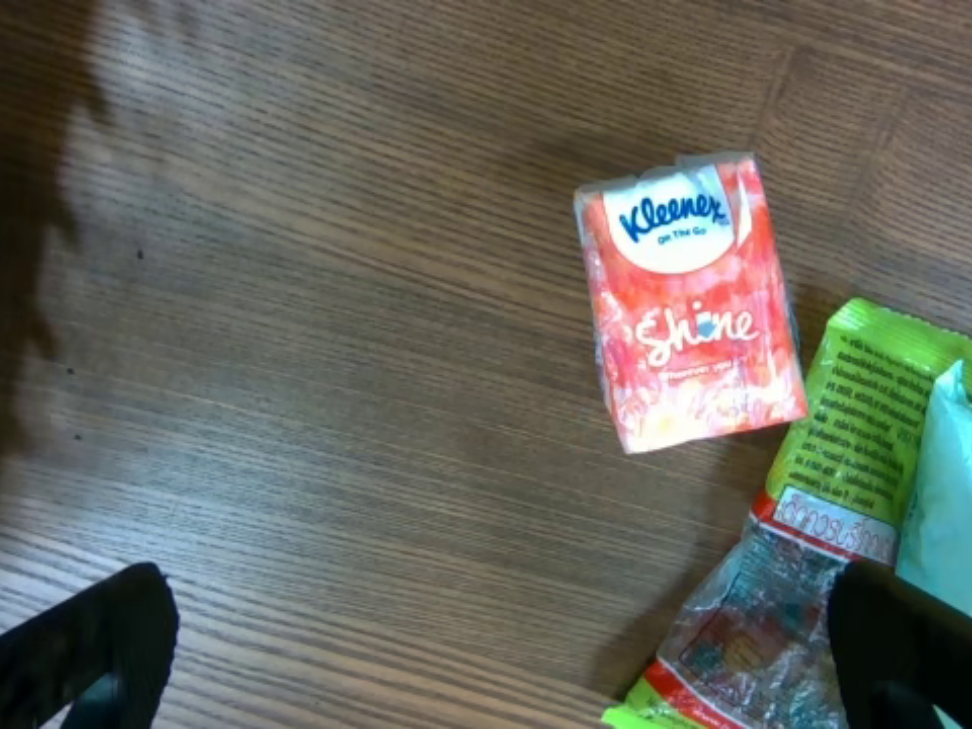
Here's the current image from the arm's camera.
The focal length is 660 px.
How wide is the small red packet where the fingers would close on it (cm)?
4.9 centimeters
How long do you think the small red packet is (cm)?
7.3 centimeters
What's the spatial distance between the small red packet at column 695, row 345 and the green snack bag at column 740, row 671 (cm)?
11.4 centimeters
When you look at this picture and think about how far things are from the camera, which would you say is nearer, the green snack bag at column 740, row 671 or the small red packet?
The small red packet
